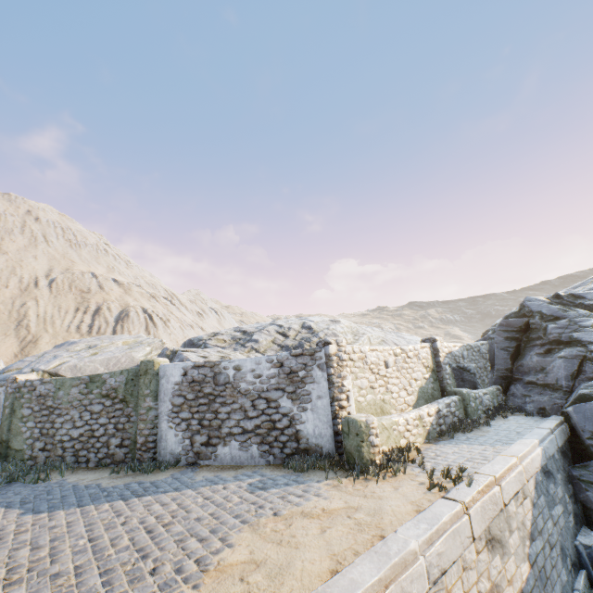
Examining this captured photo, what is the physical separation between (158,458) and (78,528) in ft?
12.1

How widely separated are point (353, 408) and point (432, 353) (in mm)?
5557

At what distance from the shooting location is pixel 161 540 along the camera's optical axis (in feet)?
15.5

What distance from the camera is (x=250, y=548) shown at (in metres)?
4.30

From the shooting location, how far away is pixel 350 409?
317 inches

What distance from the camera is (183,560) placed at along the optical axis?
4.16 metres

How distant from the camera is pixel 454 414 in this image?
10203mm

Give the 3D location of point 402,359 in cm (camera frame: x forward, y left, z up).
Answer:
(1057, -378, -226)

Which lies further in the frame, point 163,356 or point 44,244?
point 44,244

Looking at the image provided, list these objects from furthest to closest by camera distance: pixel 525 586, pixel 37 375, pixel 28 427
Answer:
pixel 37 375
pixel 28 427
pixel 525 586

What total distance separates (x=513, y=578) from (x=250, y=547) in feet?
15.5

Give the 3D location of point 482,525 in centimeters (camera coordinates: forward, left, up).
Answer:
(484, -303, -374)

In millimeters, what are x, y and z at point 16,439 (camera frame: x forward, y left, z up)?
(10695, 10110, -5164)

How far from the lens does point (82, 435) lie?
32.7 feet

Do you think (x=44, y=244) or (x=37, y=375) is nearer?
(x=37, y=375)

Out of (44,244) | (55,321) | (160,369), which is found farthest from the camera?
(44,244)

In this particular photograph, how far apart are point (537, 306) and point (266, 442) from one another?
12780 millimetres

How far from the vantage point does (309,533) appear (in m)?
4.55

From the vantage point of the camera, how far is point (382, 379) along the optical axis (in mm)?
9562

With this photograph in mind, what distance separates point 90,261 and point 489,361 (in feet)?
237

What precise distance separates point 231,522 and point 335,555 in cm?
207

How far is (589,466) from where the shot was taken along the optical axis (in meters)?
8.26

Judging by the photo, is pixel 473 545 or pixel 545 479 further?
pixel 545 479
